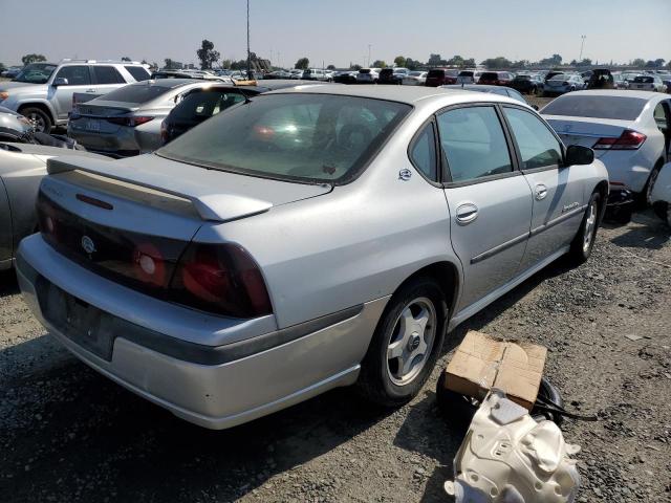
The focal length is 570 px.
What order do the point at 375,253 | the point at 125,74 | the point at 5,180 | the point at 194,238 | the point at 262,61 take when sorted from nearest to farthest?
the point at 194,238
the point at 375,253
the point at 5,180
the point at 125,74
the point at 262,61

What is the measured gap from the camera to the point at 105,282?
227cm

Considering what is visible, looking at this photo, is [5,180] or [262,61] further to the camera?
[262,61]

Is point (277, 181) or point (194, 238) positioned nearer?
point (194, 238)

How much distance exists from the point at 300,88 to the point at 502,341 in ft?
6.47

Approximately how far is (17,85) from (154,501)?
41.6ft

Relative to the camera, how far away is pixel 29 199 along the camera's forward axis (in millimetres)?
3992

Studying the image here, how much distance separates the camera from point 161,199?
218 cm

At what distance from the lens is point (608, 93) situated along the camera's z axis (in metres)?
7.91

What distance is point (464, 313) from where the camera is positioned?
330cm

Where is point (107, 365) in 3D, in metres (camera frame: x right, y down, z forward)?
(-0.90, 0.45, 2.23)

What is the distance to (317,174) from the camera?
259cm

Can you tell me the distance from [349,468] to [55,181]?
1.90 m

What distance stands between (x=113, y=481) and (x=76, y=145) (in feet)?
13.8

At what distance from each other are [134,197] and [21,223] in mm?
2215

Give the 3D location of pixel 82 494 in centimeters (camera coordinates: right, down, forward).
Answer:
(-100, 96, 224)

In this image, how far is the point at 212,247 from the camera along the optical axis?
196 centimetres

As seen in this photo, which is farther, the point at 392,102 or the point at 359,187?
the point at 392,102

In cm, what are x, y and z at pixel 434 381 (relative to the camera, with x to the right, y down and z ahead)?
(56, 74, 321)

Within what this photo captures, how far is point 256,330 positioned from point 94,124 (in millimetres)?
7592

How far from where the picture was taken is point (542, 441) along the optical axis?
2.17 m

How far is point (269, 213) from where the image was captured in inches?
84.0

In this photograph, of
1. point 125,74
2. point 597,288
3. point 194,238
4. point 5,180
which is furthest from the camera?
point 125,74
